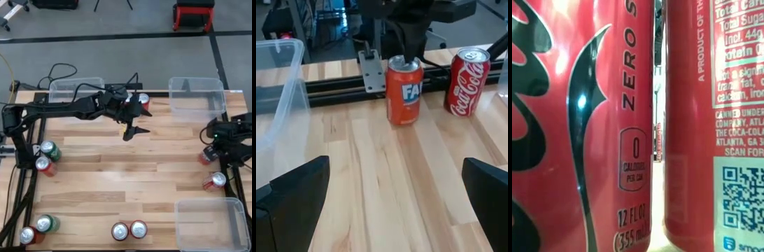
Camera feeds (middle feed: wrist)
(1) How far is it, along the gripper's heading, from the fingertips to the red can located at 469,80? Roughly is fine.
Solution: 30 cm
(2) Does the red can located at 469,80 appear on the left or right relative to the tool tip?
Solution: Right
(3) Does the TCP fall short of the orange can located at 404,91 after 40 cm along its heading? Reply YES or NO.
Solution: NO
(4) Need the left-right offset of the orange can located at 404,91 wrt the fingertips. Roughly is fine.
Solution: 3 cm to the right
